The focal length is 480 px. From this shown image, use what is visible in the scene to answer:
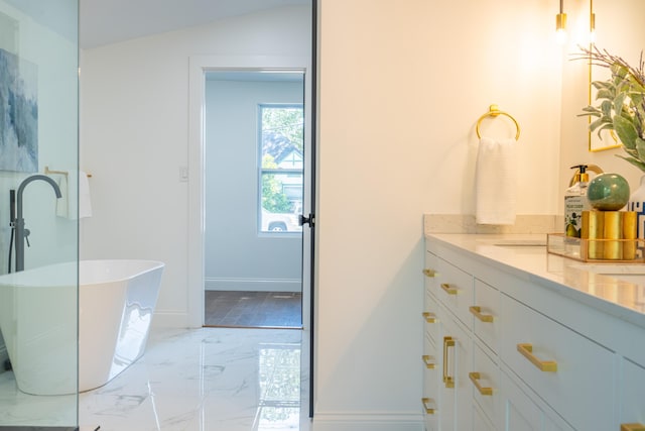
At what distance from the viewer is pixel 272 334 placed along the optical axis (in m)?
3.65

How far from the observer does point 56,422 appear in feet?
6.33

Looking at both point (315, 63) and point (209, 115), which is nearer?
point (315, 63)

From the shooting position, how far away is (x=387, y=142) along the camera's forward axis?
6.53ft

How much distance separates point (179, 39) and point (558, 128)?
9.52 ft

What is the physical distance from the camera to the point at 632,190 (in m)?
1.53

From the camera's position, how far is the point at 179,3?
10.8 ft

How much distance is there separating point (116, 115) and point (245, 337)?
78.1 inches

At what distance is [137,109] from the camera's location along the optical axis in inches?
148

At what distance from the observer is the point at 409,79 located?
1986mm

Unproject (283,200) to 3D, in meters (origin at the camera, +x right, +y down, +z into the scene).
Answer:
(-0.43, -0.17, 5.38)

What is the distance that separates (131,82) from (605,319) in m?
3.80

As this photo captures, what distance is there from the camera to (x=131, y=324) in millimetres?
2773

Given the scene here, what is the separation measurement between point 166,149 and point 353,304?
7.78 feet

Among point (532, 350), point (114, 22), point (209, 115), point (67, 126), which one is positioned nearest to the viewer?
point (532, 350)

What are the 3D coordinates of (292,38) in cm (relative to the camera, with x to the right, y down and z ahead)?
(-23, -137, 374)

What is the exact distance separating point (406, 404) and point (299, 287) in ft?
10.9

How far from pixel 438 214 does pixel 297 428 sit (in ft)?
3.64

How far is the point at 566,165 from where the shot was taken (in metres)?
1.95

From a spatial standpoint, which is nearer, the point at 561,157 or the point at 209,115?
the point at 561,157

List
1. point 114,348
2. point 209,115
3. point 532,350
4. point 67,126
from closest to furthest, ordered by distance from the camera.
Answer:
point 532,350 < point 67,126 < point 114,348 < point 209,115

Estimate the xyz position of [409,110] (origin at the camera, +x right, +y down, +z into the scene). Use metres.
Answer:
(0.36, -0.43, 1.99)
